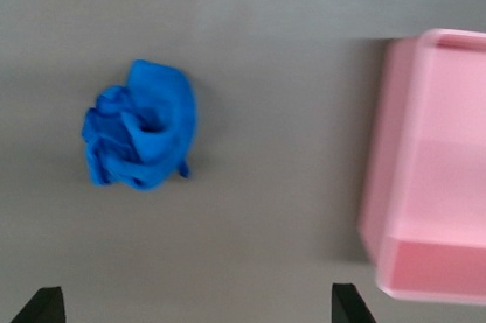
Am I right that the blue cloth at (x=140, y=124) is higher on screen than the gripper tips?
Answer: Yes
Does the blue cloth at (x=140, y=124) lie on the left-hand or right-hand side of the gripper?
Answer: Left
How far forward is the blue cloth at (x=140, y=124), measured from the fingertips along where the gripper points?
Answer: 27.3 centimeters
